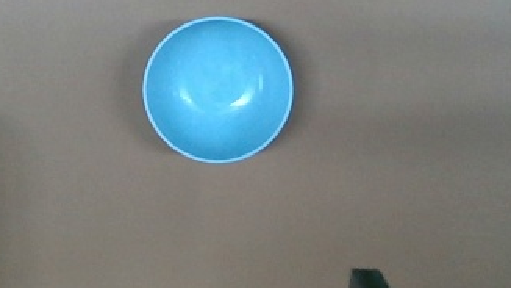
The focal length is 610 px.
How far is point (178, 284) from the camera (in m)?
0.64
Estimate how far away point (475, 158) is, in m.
0.60
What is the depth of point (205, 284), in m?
0.64
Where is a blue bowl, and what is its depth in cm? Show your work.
Position in the image: (216, 85)
Edge pixels: (142, 90), (293, 90)
Size in the image = 293 - 142 = 151 px
True size: about 13.9 cm
Depth = focal length * true size / size in the image = 610 * 13.9 / 151 = 56.2 cm
